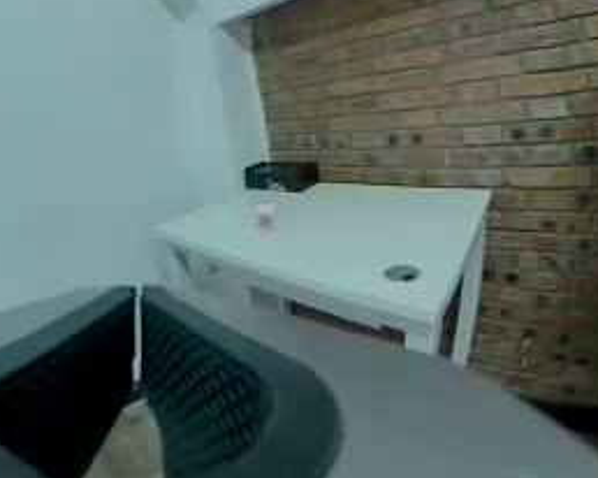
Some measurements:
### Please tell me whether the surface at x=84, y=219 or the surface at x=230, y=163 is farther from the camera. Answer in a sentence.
The surface at x=230, y=163 sits farther back.

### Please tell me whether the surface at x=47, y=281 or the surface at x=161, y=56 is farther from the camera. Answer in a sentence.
The surface at x=161, y=56 sits farther back.

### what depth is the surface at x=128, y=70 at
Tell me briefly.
99.9 centimetres or so.

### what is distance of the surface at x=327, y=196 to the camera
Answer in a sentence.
It's 119.0 centimetres away.

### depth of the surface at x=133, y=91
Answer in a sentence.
The camera is 103.5 centimetres from the surface at x=133, y=91.

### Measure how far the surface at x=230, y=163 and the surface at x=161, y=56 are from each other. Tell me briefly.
~49.0 centimetres

